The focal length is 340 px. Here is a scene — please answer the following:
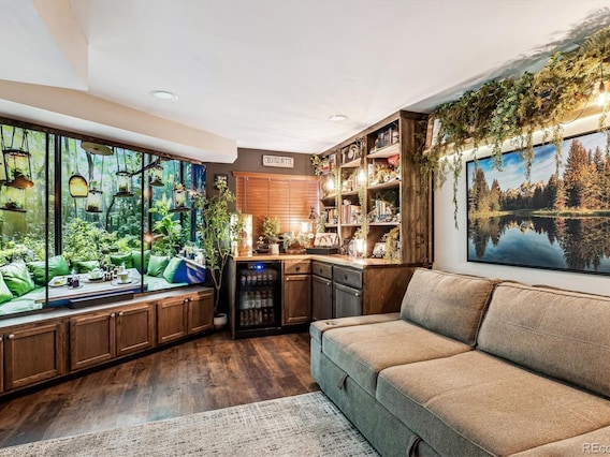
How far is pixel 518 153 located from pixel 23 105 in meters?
3.78

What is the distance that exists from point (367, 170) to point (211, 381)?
274 centimetres

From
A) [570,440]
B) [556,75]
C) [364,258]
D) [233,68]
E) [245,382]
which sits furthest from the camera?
[364,258]

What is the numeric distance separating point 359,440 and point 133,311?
8.50 ft

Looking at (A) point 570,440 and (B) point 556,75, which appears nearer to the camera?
(A) point 570,440

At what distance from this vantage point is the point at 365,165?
3.99 m

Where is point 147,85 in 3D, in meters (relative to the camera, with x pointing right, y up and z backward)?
(-1.27, 1.16, -2.80)

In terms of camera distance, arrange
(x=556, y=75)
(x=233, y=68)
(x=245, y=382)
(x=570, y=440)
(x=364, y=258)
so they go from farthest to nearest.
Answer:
1. (x=364, y=258)
2. (x=245, y=382)
3. (x=233, y=68)
4. (x=556, y=75)
5. (x=570, y=440)

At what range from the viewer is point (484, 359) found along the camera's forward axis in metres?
2.08

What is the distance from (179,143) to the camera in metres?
3.85

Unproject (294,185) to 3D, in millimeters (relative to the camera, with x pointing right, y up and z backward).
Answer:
(-154, 658, -5201)

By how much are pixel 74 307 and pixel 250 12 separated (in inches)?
121

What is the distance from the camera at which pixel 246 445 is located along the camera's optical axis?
2158 millimetres

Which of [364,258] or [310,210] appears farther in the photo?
[310,210]

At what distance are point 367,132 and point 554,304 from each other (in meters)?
2.60

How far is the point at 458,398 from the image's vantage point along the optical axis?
1615 millimetres

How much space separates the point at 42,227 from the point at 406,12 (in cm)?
341

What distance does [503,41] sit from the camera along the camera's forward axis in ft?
6.88

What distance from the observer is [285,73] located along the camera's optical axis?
259 cm

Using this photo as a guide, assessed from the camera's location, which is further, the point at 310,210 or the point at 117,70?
the point at 310,210

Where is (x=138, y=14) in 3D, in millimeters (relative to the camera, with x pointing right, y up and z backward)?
(-897, 1152, -1858)

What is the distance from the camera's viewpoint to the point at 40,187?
3150mm

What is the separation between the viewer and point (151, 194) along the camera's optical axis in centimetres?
410
